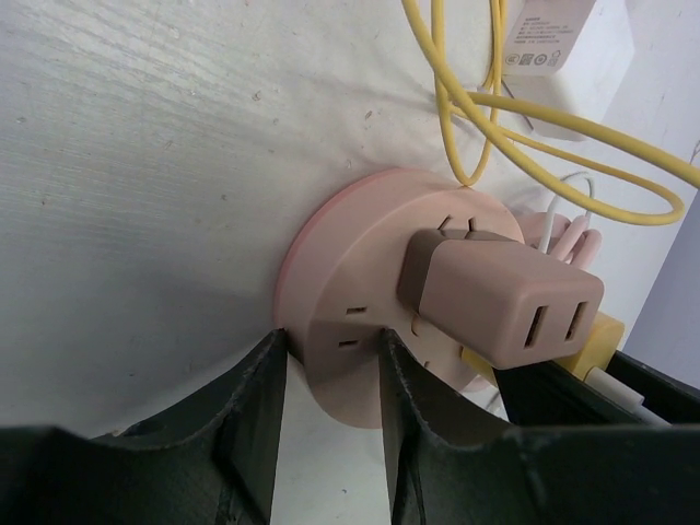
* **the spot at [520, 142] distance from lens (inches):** 8
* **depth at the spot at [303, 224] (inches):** 6
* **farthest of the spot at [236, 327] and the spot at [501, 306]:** spot at [236, 327]
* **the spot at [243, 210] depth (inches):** 5
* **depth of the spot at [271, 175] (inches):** 5
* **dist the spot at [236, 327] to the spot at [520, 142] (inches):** 6
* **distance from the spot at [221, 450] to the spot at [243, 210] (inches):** 3
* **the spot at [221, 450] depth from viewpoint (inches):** 3
